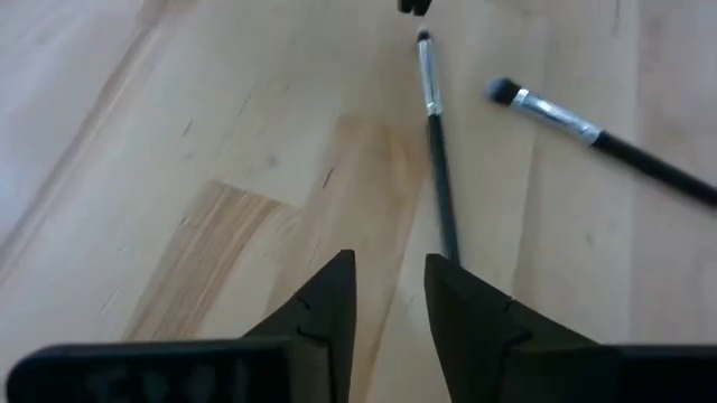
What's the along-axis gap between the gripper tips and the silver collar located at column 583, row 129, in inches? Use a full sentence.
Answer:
Along where the gripper points, the separation between its tips and the silver collar located at column 583, row 129 is 2.6 in.
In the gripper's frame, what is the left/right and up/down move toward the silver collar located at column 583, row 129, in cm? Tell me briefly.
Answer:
It's 8.8 cm to the right and 3.2 cm up.
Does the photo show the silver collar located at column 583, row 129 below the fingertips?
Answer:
No.
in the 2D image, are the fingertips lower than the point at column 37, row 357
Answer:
No.
